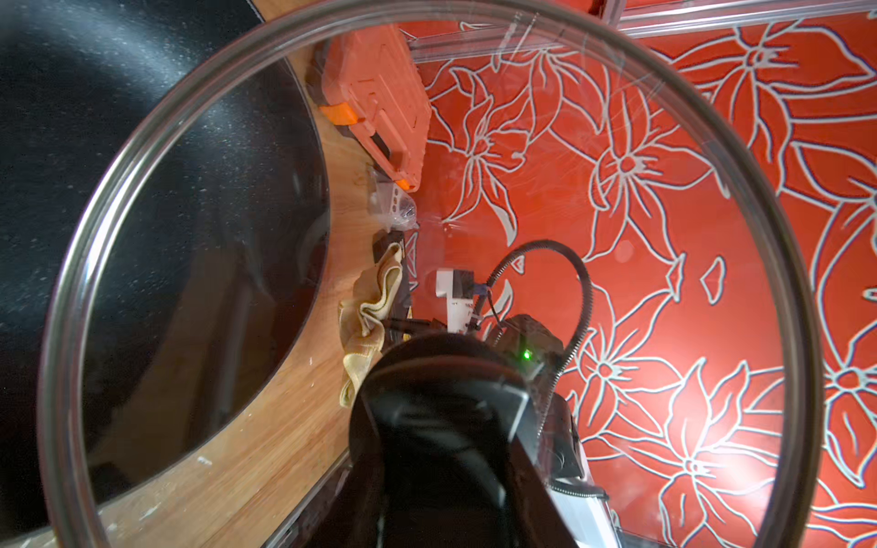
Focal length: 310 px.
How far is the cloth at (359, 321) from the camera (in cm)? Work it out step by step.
Real size: about 5.9 cm
Opposite edges: (338, 316), (384, 328)
Size in pixels = sqrt((384 - 338)^2 + (328 - 316)^2) = 48 px
Depth = focal length * real size / size in pixels = 310 * 5.9 / 48 = 38.1 cm
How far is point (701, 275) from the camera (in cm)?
59.0
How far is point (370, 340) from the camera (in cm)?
36.3
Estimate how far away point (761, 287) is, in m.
0.564
